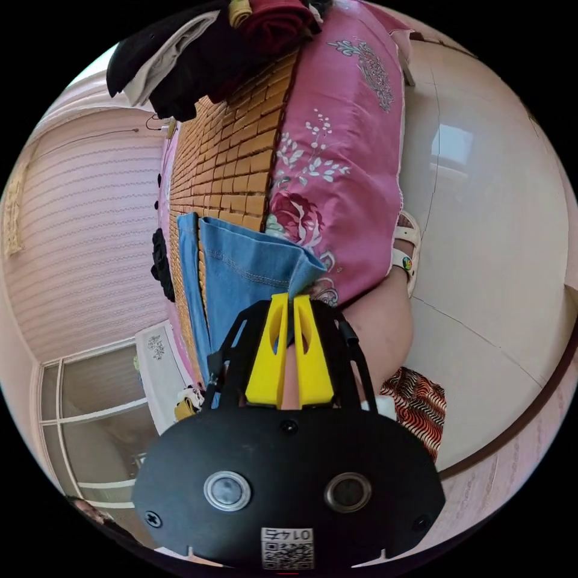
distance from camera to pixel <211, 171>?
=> 23.3 cm
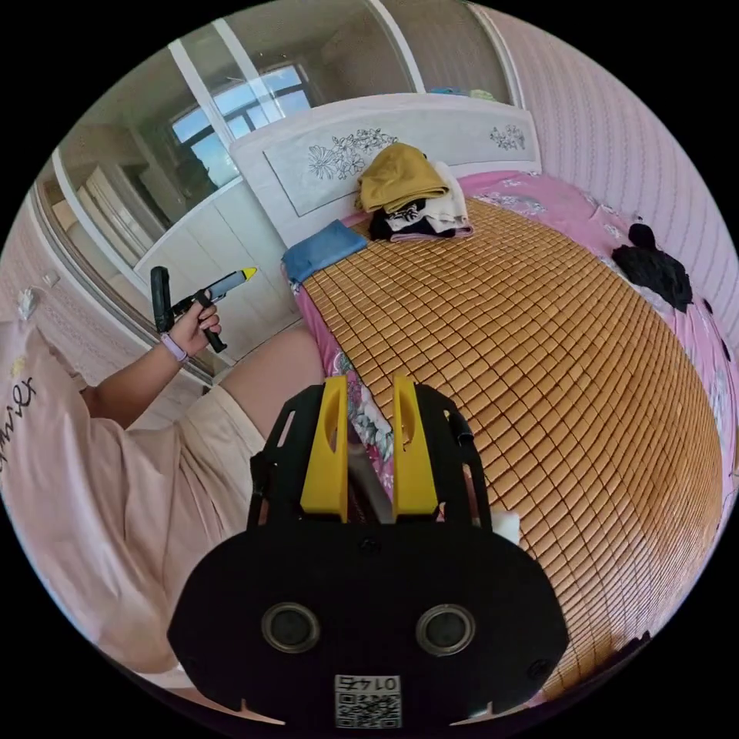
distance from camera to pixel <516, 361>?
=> 33.2 cm
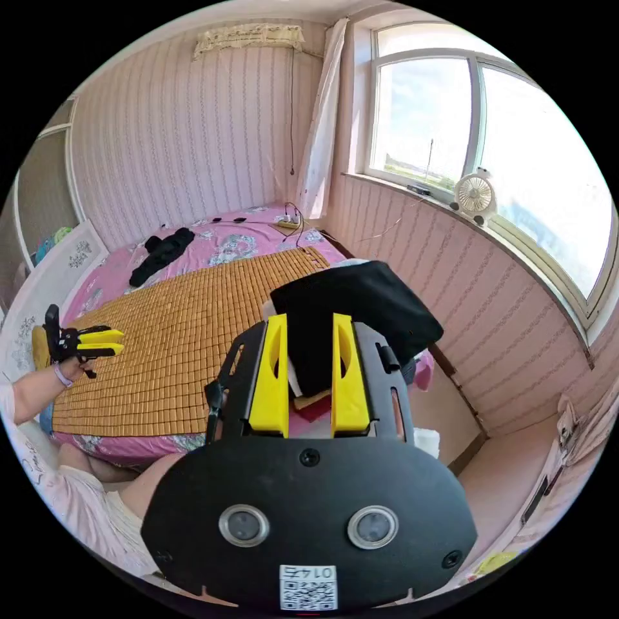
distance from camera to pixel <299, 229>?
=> 122.4 cm
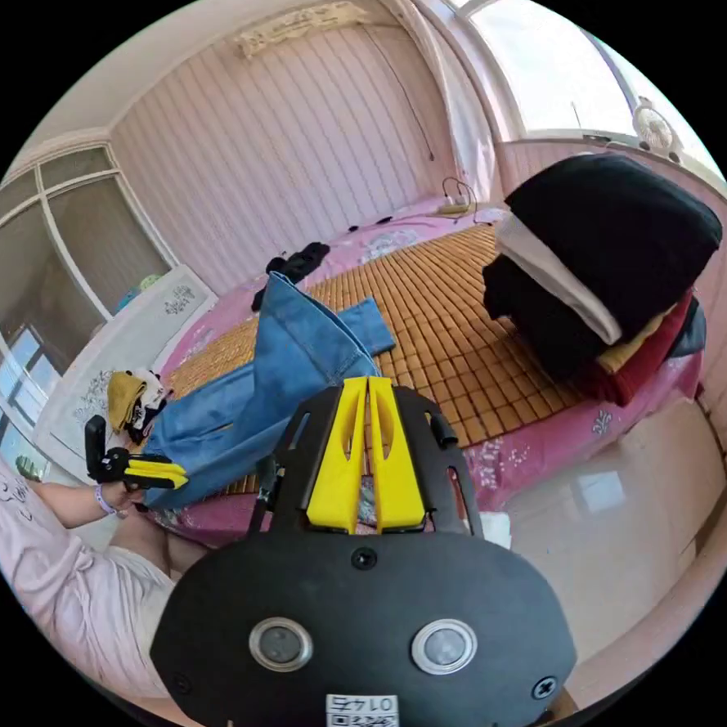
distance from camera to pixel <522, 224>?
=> 23.4 cm
